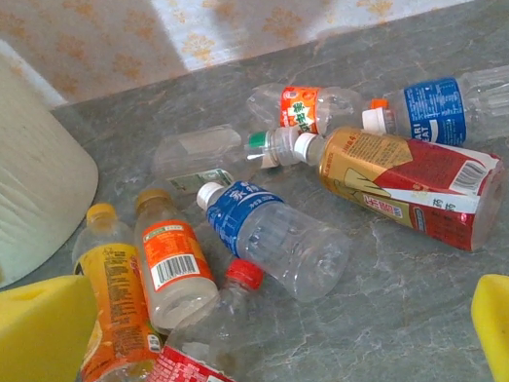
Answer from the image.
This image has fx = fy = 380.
Scanning the photo from the right edge inward, does the blue-labelled bottle at (292, 246) show up earlier than the barcoded bottle at (177, 280)?
[1] no
[2] yes
[2]
Which way, right or left, should you tell someone standing in front of the camera and facing it to turn so the barcoded bottle at (177, 280) is straight ahead?
[1] left
[2] right
[2]
